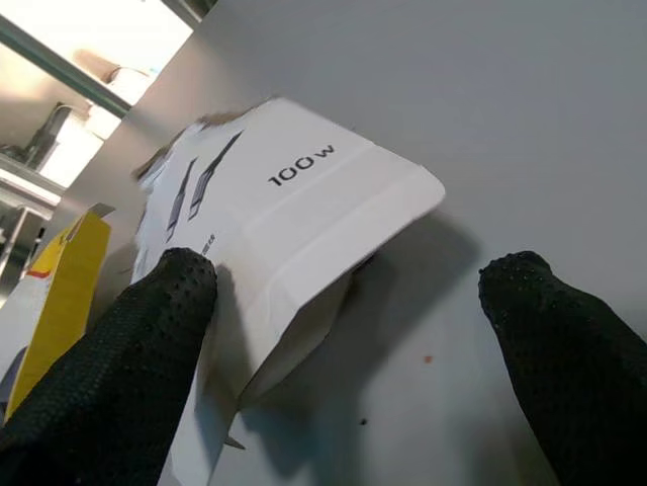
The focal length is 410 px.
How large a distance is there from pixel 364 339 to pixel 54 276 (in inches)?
7.92

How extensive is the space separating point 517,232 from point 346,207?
0.047 m

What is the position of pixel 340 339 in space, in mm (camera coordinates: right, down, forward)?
(6, 31, 124)

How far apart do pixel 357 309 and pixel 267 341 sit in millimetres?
42

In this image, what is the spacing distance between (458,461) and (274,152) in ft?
0.332

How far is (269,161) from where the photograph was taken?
0.133m

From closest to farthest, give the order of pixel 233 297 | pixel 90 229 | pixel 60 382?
pixel 60 382, pixel 233 297, pixel 90 229

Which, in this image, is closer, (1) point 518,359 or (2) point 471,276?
(1) point 518,359

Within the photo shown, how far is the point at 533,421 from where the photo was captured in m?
0.077

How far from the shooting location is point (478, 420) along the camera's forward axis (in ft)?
0.301

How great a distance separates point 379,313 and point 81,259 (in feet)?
0.673

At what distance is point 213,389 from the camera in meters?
0.099

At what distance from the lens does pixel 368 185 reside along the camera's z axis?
103mm

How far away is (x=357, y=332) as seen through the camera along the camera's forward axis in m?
0.122

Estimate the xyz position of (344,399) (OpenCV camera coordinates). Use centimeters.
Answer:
(0.6, 4.5, 11.4)

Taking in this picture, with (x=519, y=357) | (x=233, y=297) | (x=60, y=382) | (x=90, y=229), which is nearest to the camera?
(x=60, y=382)

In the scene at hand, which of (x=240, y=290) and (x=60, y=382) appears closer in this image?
(x=60, y=382)

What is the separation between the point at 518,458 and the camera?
0.085m

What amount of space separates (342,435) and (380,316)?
0.034 m

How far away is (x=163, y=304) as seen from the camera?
7.4 centimetres

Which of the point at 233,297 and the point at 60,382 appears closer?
the point at 60,382

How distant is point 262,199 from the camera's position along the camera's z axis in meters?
0.119

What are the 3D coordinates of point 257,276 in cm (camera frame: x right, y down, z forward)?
(-1.5, 0.9, 9.8)
